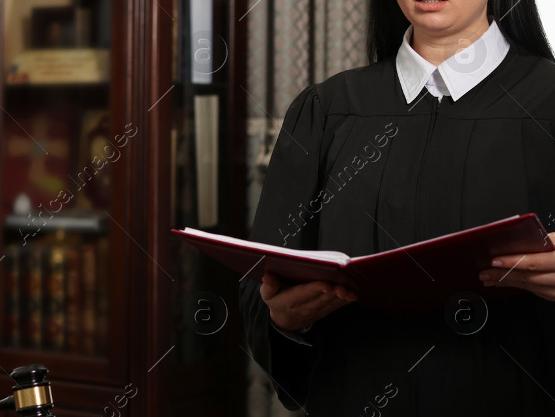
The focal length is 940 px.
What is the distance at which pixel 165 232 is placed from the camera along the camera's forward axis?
234cm

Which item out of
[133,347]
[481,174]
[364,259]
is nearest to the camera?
[364,259]

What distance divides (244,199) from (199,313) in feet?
1.07

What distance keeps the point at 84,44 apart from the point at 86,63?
0.16 ft

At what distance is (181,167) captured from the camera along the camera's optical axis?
2412 mm

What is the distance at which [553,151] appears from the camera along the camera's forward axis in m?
1.30

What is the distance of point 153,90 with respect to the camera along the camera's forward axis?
7.56ft

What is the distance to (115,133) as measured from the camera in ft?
7.74

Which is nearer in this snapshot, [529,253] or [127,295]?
[529,253]

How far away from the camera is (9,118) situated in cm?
252

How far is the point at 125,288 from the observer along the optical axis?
93.5 inches

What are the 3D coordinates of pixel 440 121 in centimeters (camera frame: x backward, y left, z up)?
(-137, -24, 13)

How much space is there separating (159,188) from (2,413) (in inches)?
29.2

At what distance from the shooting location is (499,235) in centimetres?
98

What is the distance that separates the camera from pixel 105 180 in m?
2.42

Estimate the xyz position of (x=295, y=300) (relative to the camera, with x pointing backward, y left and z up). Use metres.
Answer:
(-1.24, -0.02, -0.12)

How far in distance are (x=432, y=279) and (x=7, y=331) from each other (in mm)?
1714

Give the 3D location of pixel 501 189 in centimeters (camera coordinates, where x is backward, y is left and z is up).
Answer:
(-130, -31, 3)

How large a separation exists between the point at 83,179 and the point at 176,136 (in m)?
0.28

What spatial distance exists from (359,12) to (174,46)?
0.49 meters

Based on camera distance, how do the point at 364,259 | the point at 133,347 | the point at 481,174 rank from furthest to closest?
1. the point at 133,347
2. the point at 481,174
3. the point at 364,259

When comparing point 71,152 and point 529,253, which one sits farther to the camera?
point 71,152

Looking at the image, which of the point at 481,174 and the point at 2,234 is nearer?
the point at 481,174
